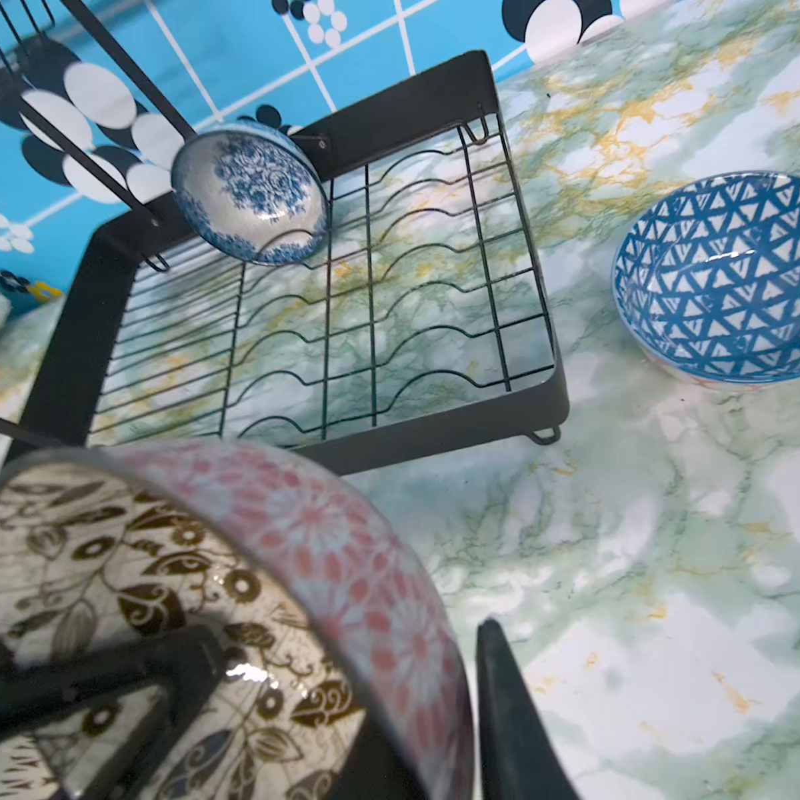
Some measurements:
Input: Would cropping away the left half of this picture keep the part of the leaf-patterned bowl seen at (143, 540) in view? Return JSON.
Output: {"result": "no"}
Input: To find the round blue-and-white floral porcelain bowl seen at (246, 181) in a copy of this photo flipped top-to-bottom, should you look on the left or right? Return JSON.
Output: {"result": "left"}
